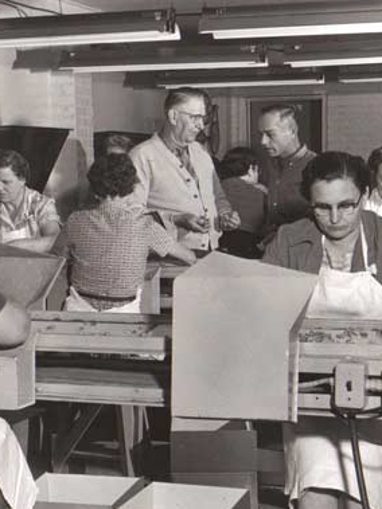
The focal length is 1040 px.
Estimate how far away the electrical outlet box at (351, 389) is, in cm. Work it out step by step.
Edges: (349, 362), (349, 410)
True size ≈ 11.5 cm
Apparent size = 410 - 362 = 48 px
Depth = focal length × true size / apparent size = 1040 × 11.5 / 48 = 249.2 cm
